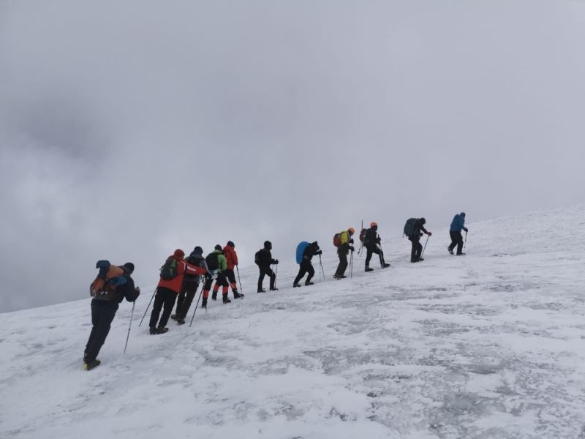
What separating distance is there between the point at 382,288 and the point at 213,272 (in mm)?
5227

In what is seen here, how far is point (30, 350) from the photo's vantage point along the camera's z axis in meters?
9.26

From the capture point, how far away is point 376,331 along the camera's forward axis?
6.98 meters

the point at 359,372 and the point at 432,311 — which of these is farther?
the point at 432,311

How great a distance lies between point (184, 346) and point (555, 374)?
6.43 metres

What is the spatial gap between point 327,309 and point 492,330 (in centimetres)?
390

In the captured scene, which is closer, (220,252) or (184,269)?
(184,269)

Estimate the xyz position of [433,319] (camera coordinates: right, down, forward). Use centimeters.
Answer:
(274, 193, 728)

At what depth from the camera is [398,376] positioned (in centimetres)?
507

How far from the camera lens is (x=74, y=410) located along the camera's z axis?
559 centimetres

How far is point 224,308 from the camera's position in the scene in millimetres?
11469

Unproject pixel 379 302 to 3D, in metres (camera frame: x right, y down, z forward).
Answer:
(2.12, 2.03, 9.17)

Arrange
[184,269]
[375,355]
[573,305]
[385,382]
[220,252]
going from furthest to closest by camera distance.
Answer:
1. [220,252]
2. [184,269]
3. [573,305]
4. [375,355]
5. [385,382]

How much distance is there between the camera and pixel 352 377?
5.25m

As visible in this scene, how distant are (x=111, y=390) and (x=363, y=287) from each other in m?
7.41

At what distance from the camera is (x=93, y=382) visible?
6660 mm

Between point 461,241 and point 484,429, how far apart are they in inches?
537

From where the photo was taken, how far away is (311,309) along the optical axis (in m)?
9.50

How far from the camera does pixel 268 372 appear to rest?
5.86 metres

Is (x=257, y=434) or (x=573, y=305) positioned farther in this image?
(x=573, y=305)

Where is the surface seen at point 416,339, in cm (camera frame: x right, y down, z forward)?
(207, 201, 628)

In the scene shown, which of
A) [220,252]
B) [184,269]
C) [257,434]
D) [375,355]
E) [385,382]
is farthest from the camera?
[220,252]

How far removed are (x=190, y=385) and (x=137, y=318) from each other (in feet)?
21.3
